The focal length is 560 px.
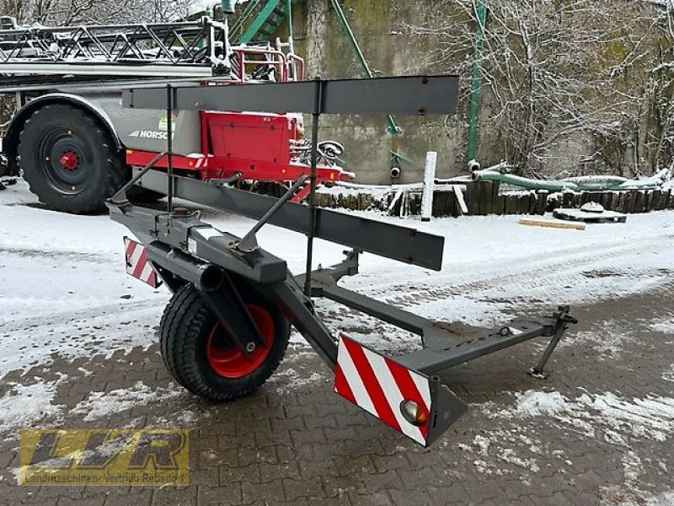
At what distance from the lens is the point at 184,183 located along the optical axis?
4.15 m

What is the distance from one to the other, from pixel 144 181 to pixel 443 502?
3.36 meters

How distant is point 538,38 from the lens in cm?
1218

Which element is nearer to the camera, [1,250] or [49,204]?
[1,250]

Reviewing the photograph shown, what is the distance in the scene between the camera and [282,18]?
1339 cm

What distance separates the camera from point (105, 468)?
2.77 m

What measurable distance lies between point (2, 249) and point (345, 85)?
16.6 ft

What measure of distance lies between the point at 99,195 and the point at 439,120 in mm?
8133

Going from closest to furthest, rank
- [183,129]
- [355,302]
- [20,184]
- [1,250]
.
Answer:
[355,302] → [1,250] → [183,129] → [20,184]

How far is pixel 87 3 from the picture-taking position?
12.5 meters

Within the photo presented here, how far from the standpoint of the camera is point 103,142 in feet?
24.9

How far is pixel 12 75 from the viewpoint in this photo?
26.1 feet

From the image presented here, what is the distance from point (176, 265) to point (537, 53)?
37.3ft

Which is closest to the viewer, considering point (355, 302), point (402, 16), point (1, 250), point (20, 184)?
point (355, 302)

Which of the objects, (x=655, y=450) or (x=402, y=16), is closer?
(x=655, y=450)

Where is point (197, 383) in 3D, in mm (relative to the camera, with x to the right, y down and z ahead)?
(-792, 739, 3205)

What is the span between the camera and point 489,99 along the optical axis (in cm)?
1306

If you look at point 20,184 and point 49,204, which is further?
point 20,184

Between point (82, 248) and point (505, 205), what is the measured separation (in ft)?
22.8

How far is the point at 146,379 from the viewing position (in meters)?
3.68

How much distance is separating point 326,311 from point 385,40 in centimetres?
979

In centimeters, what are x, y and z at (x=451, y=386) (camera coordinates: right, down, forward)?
(78, 91, 385)

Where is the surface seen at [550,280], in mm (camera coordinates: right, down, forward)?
(2446, 314, 6465)
